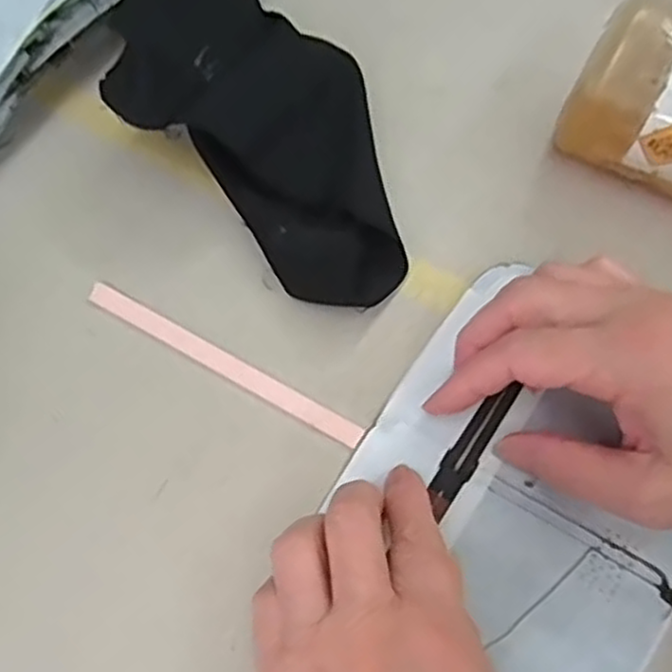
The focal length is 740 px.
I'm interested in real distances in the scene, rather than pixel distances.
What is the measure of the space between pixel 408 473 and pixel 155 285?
0.459ft

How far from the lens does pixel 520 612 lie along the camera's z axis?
10.96 inches

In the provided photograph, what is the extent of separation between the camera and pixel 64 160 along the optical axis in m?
0.359

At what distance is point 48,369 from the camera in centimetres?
32.0

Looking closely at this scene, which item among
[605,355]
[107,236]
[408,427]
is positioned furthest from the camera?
[107,236]

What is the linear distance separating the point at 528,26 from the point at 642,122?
0.340 feet

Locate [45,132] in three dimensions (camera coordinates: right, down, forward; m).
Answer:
(-0.142, -0.096, 0.368)

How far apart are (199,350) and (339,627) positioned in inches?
5.58

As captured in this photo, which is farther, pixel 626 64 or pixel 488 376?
pixel 626 64

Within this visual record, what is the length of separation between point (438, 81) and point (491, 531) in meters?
0.218

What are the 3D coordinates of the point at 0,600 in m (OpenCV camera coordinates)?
(-0.135, 0.106, 0.278)

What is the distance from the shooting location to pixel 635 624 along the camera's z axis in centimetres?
27.7

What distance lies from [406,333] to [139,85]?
0.154 meters

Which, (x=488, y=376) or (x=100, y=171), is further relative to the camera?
(x=100, y=171)

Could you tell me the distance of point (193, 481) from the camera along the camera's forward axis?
300 millimetres

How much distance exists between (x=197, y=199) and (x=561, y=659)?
248mm

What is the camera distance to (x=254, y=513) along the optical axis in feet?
0.973

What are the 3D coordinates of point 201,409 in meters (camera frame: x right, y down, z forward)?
(-0.058, 0.033, 0.313)

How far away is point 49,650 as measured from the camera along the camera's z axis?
270 millimetres

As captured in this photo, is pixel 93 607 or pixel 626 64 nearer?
pixel 93 607

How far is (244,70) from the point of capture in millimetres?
349

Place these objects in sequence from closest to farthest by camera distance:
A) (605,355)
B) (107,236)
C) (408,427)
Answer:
(605,355) < (408,427) < (107,236)

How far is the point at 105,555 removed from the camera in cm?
28.7
